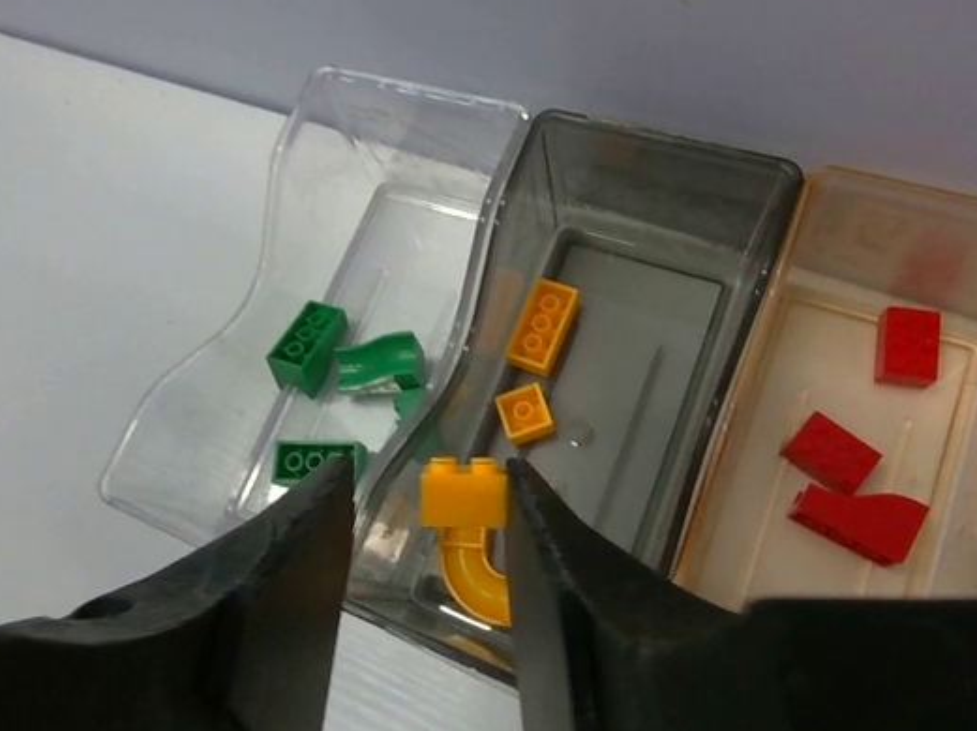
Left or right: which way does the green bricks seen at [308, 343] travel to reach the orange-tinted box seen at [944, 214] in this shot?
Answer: right
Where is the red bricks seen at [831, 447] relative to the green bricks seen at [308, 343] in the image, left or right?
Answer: right
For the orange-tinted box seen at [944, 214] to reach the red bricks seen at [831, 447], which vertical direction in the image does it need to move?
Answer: down
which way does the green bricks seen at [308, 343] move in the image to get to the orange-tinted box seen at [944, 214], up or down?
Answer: up
